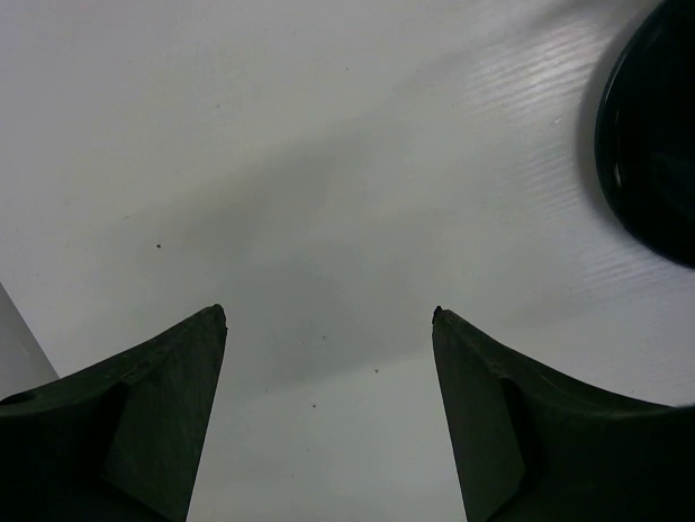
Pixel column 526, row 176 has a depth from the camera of 24.1 cm.
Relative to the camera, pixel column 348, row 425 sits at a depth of 31.0 cm.
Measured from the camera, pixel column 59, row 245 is 30.8 cm away.
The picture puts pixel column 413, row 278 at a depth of 27.0 cm.
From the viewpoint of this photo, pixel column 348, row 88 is 24.4 cm away.
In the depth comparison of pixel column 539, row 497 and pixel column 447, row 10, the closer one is pixel column 539, row 497.
